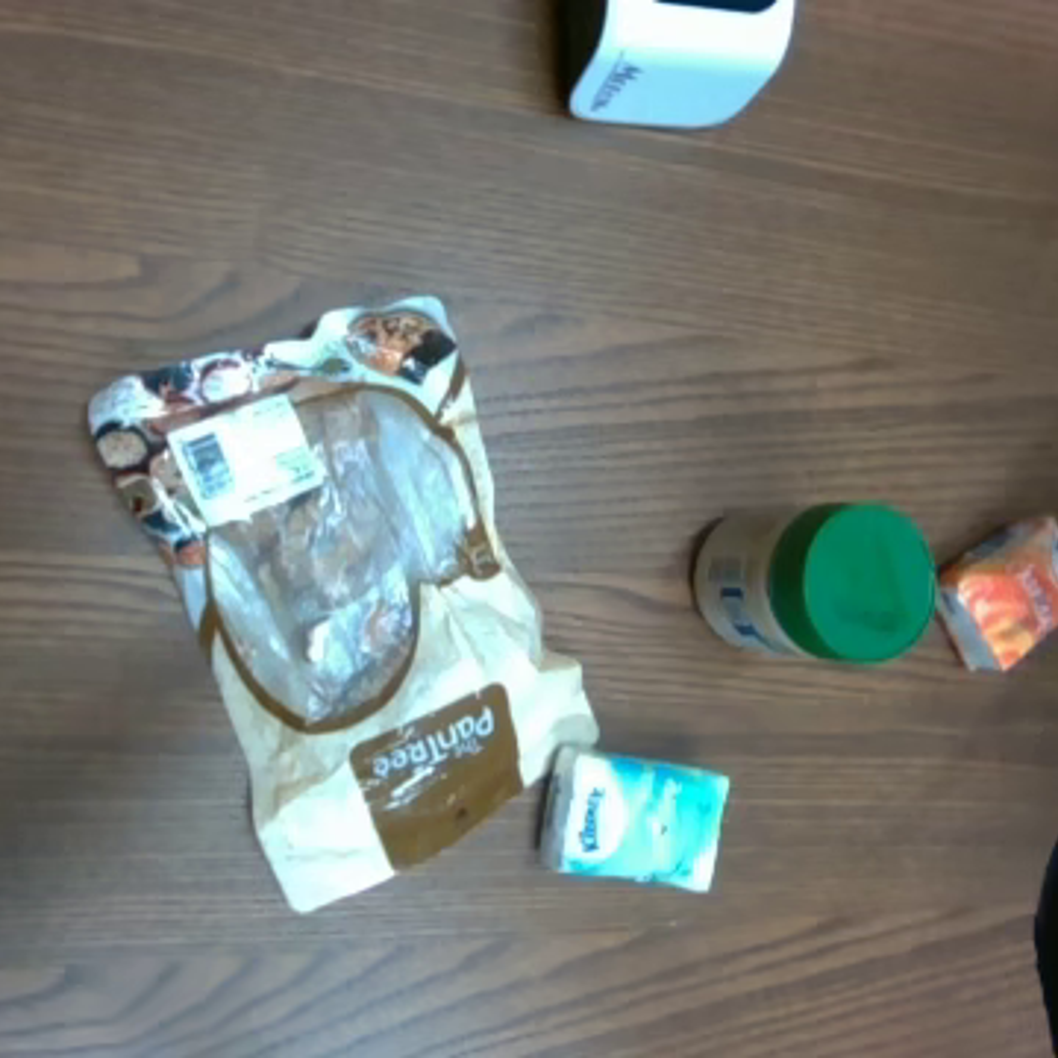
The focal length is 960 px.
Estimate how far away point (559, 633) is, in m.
0.434
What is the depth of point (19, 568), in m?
0.371
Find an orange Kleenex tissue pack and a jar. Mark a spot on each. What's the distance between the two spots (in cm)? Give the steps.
Orange Kleenex tissue pack: at (1018, 586), depth ≈ 47.2 cm
Jar: at (815, 577), depth ≈ 37.4 cm
Gap across the image ≈ 14.0 cm
Depth gap = 47.2 - 37.4 = 9.8 cm
Straight-line distance = √(gap across the image² + depth gap²) = √(14.0² + 9.8²) = 17.1 cm
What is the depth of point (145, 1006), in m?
0.379
